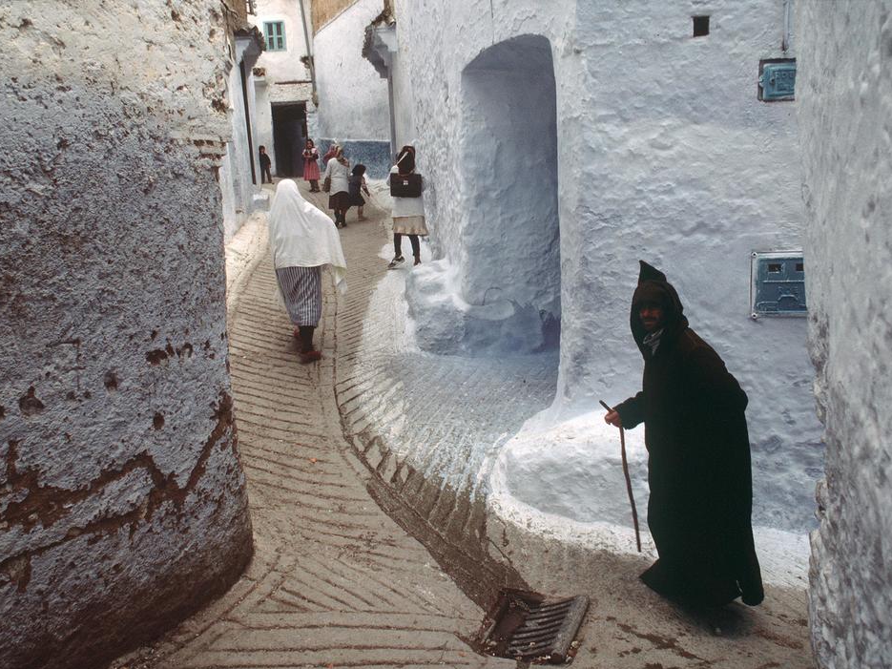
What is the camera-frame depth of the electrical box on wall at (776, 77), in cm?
376.4
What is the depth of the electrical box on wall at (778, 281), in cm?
389.5
